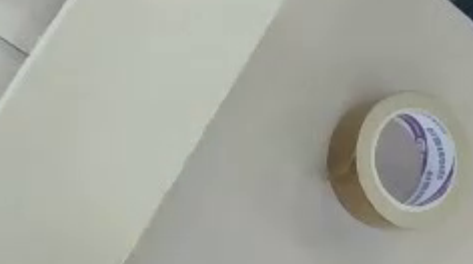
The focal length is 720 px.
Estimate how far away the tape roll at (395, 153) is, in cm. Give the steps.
Actual span ≈ 10.2 cm
Opposite edges: (394, 95), (394, 225)
Apparent span = 225 − 95 = 130 px
Depth = focal length × actual span ÷ apparent span = 720 × 10.2 ÷ 130 = 56.5 cm
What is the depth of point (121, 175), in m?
0.385
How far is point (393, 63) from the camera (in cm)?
59.6
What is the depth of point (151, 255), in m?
0.542
